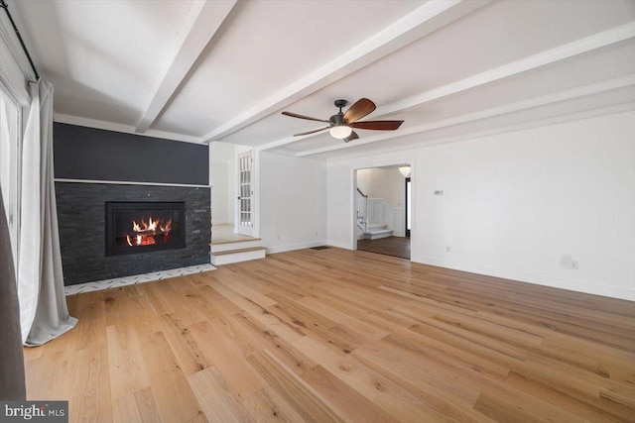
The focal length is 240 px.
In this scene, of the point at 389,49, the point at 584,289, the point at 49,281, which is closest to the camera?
the point at 389,49

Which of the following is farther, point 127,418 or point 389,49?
point 389,49

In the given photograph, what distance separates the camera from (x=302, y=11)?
1673mm

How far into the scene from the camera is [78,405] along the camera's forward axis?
1486 mm

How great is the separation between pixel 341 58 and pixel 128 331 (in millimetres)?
3277

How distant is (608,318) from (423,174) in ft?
10.7

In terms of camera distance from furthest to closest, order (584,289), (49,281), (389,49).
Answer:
(584,289) → (49,281) → (389,49)

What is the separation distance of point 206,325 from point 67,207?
300cm

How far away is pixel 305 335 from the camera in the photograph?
2285 mm

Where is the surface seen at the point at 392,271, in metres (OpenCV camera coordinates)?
(1.36, 1.10, 4.36)

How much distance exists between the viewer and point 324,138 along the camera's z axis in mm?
4727

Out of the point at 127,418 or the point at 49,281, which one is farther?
the point at 49,281

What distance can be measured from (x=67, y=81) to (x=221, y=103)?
157 centimetres

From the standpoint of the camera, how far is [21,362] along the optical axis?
0.83 metres

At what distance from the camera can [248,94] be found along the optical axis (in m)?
2.91

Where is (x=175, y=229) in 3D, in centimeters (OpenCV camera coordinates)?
(-267, 33, 451)

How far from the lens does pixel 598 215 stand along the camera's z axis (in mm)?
3334

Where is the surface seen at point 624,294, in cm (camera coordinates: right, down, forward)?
(403, 109, 316)

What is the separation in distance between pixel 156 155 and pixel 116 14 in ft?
10.0

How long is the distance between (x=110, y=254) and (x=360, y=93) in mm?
4471

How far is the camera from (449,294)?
3.31 m

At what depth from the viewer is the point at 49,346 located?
6.86 feet

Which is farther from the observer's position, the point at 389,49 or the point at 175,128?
the point at 175,128
